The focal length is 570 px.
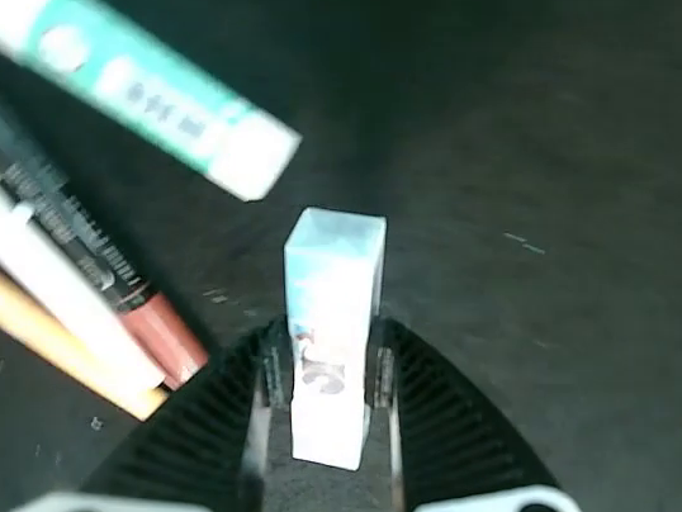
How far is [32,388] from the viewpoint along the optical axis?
0.206m

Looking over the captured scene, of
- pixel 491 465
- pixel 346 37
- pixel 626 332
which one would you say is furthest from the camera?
pixel 626 332

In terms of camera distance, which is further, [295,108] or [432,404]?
[295,108]

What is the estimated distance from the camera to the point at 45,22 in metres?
0.134

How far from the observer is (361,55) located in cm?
14.4

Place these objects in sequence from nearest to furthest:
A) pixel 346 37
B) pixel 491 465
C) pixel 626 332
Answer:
1. pixel 491 465
2. pixel 346 37
3. pixel 626 332

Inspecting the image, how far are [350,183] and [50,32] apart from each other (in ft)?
0.264

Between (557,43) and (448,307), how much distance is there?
0.081m

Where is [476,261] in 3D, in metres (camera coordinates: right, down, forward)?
(0.040, 0.002, 0.170)

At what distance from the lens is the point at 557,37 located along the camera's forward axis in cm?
13.8

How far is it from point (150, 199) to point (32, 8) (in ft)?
0.180

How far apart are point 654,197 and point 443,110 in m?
0.065

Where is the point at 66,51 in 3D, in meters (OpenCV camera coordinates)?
(-0.064, -0.048, 0.136)

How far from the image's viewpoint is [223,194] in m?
0.166

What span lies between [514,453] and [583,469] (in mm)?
139

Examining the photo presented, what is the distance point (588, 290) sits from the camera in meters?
0.172

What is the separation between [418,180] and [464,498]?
94 mm

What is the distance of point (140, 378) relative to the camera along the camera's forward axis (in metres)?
0.181

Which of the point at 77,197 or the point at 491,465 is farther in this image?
the point at 77,197

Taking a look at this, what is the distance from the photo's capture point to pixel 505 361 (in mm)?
187

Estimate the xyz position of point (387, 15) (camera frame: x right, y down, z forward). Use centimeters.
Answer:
(1.1, -5.9, 13.9)

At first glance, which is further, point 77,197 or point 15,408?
point 15,408

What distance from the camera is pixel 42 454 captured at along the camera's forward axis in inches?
8.70
